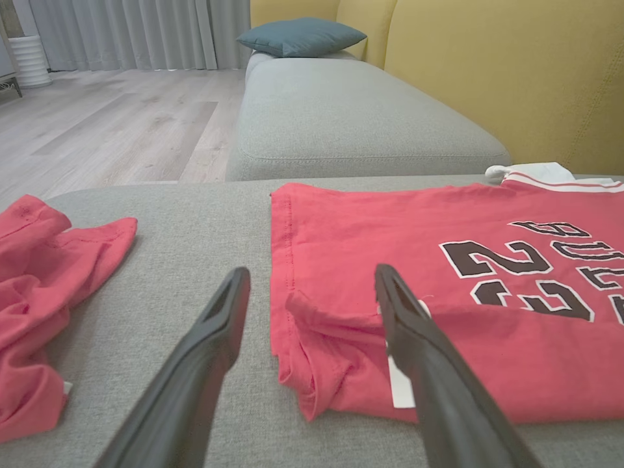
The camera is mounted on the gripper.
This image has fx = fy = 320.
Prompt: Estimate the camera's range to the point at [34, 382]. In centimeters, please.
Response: 14.4 cm.

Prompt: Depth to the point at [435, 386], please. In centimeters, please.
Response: 6.4 cm.

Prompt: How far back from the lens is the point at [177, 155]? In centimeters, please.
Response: 141.8 cm.

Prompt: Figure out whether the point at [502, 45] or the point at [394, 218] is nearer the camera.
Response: The point at [394, 218].

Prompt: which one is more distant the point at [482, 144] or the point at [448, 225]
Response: The point at [482, 144].

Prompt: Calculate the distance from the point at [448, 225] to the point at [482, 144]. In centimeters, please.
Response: 43.0 cm.

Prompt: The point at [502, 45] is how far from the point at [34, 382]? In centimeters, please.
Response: 92.8 cm.

